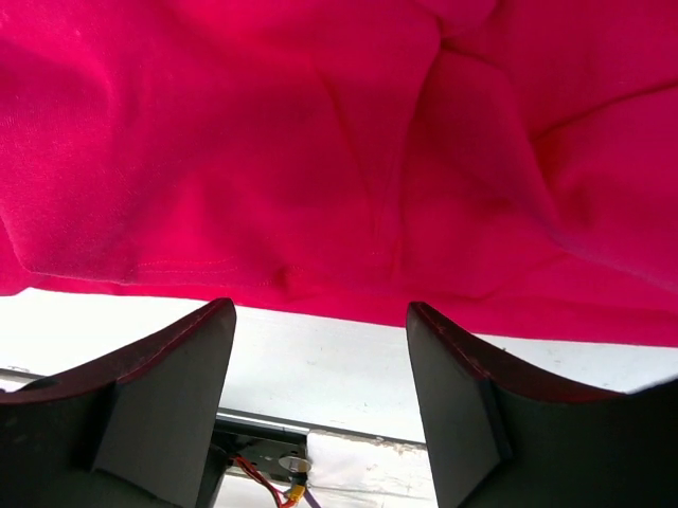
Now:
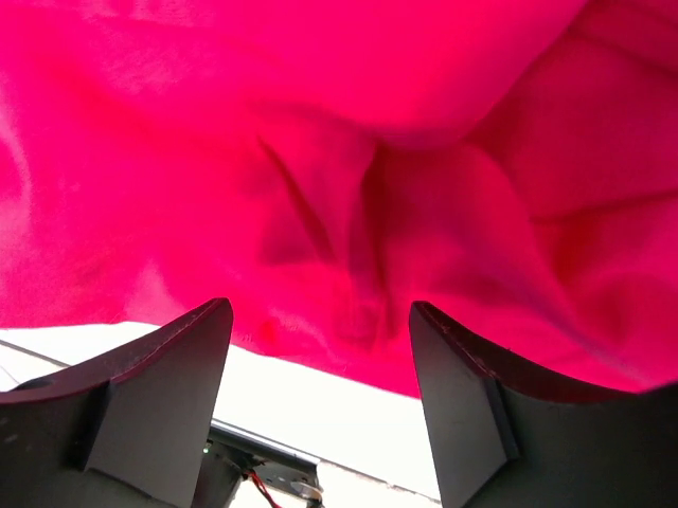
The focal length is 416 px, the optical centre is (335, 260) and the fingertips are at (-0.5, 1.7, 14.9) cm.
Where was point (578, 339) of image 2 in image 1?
[560, 239]
